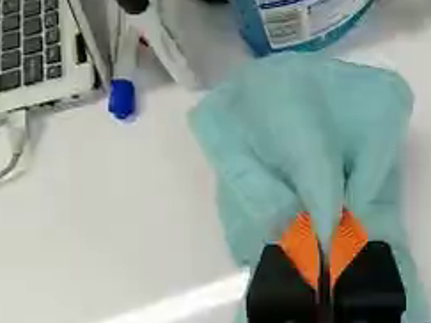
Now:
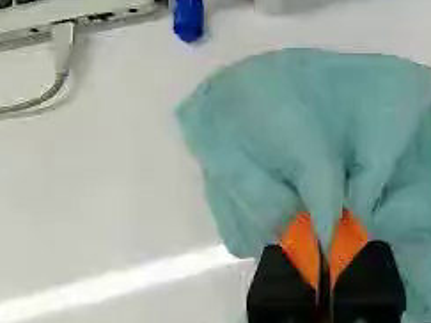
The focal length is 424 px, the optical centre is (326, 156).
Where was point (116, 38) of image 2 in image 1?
[60, 120]
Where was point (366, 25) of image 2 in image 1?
hidden
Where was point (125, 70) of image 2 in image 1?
[70, 146]
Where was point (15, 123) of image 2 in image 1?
out of view
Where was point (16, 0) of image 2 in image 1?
out of view
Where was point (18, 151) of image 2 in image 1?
out of view
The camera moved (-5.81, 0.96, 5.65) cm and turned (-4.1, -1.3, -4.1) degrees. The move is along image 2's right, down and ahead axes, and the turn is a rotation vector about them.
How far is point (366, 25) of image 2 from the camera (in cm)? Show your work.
Same point in image 1: hidden, so can't triangulate
Estimated depth ≈ 26.4 cm
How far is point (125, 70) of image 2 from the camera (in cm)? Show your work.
Same point in image 1: (70, 146)
Lens distortion: small
With the camera's turn undone = (70, 146) rotated by (4.1, 1.3, 4.1) degrees = (84, 98)
Shift in x = 84 - 125 = -41 px
Pixels from centre = 84 - 326 = -242 px
Depth = (focal length * move right - pixels from centre * move ahead) / shift = (424 * (-5.81) - (-242) * 5.65) / (-41) = (-2463.44 - (-1367.3)) / (-41) = -1096.14 / (-41) = 26.7 cm
